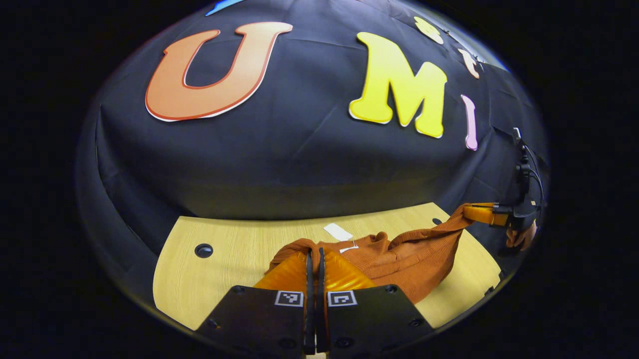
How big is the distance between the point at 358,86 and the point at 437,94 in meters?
0.289

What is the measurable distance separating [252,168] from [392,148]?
0.329 meters

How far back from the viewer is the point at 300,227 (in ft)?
1.491

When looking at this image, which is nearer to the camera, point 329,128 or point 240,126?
point 240,126

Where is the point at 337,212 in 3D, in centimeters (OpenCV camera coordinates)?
(6.0, 10.4, 48.2)

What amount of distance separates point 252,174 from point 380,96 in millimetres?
338

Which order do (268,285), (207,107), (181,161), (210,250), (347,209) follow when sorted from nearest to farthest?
(268,285), (207,107), (181,161), (210,250), (347,209)

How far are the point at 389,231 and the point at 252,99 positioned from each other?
552 millimetres

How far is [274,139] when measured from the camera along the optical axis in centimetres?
28.5

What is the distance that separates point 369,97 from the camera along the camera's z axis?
0.933 ft

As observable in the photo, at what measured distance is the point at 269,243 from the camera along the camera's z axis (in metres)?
0.381

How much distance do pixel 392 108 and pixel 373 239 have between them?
15.40 inches

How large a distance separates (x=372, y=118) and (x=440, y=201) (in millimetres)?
670

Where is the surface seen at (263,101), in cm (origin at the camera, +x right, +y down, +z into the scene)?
(-9.9, -16.7, 24.3)

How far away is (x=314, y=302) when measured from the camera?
0.061 metres

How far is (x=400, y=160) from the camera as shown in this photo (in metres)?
0.384

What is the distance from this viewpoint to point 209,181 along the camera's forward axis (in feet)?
0.969

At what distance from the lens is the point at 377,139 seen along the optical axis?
337 millimetres

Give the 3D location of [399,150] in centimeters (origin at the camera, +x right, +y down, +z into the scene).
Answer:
(20.9, -9.4, 36.6)

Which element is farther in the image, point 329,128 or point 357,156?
point 357,156

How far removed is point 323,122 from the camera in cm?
29.1

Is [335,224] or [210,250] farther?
[335,224]

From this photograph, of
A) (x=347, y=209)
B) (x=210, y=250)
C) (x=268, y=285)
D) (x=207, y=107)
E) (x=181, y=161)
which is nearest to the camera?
(x=268, y=285)
